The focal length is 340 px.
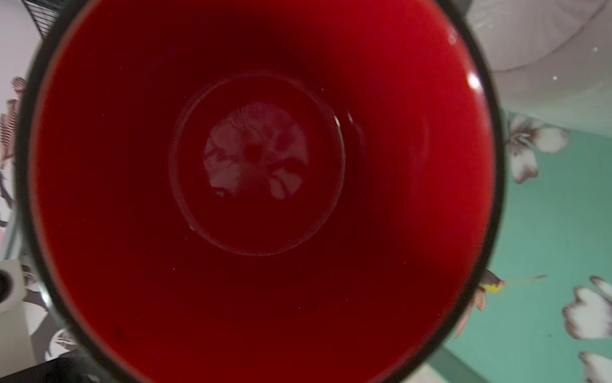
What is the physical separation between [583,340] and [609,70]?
13.8 cm

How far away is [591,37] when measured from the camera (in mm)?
147

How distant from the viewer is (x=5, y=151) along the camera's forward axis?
559 mm

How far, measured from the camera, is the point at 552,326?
8.70 inches

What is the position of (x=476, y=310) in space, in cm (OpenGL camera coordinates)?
(12.0, -7.9, -26.4)

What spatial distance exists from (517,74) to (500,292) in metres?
0.144

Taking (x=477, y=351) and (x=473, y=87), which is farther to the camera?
(x=477, y=351)

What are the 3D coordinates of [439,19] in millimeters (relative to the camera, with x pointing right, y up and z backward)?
(25, 30, -69)

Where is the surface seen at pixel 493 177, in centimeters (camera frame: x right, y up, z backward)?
(3.6, 0.3, -7.3)

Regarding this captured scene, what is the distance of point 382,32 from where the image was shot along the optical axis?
7.8cm

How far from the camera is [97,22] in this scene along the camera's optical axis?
6.0 cm

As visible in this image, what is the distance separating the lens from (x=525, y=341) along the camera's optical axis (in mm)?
232

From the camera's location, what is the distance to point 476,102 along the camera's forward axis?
72mm

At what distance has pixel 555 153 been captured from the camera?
0.243 metres

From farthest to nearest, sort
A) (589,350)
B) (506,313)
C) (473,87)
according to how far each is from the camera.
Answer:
(506,313) > (589,350) > (473,87)

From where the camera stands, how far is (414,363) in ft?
0.232

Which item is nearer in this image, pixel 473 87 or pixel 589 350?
pixel 473 87

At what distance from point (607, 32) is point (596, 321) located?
0.140 m

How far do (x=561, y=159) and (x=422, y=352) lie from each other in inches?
8.71

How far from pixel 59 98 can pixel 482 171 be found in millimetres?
85

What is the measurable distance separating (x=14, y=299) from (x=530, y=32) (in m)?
0.336

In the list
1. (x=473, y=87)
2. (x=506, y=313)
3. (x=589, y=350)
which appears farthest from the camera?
(x=506, y=313)
